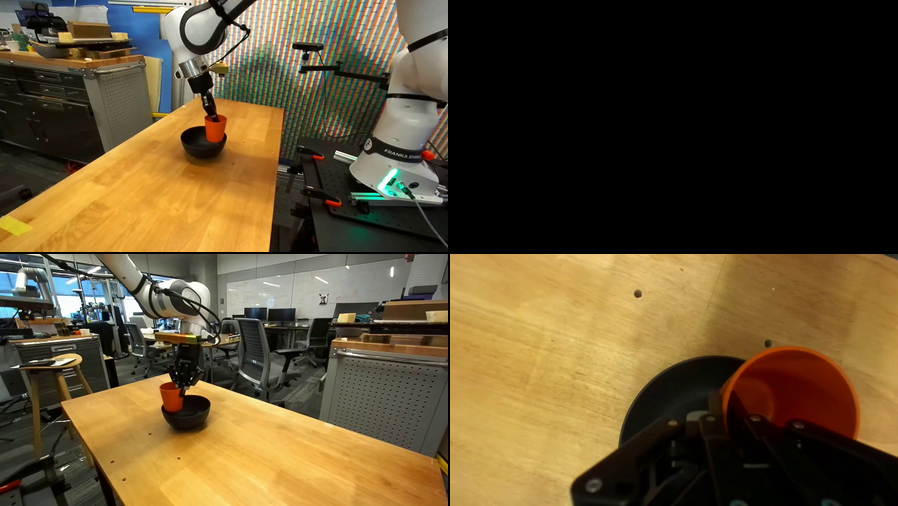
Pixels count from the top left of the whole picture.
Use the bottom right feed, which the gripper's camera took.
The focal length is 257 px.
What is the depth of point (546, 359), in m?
0.29
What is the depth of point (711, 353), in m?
0.30
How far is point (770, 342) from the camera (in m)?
0.30
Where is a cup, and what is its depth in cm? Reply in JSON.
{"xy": [803, 380], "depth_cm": 18.2}
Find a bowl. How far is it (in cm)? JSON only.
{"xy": [670, 397], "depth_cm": 24.1}
